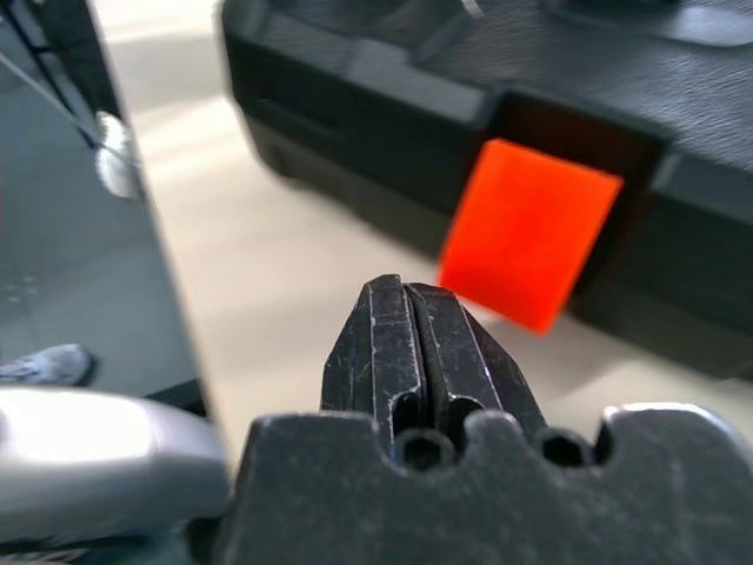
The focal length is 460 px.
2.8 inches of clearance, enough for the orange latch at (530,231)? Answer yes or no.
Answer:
yes
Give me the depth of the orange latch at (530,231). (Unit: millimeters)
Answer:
106
